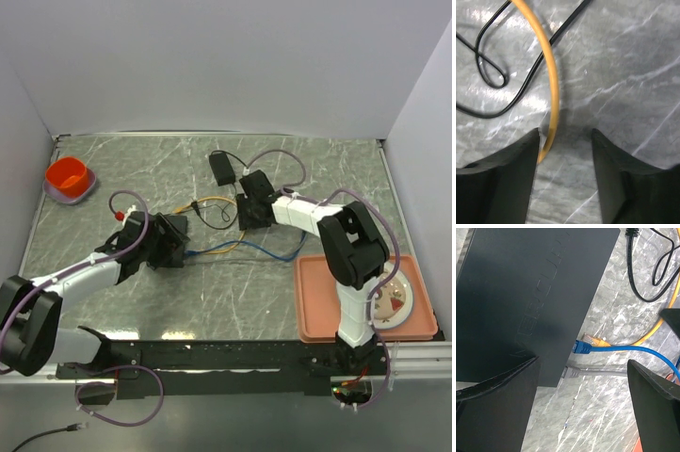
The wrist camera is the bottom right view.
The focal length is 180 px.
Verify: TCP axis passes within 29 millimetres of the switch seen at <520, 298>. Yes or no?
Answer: No.
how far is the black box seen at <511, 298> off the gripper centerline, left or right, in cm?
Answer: 4.8 centimetres left.
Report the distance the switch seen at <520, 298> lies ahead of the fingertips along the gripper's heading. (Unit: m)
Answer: Around 0.022 metres.
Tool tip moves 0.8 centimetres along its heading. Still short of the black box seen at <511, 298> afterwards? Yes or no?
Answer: Yes.
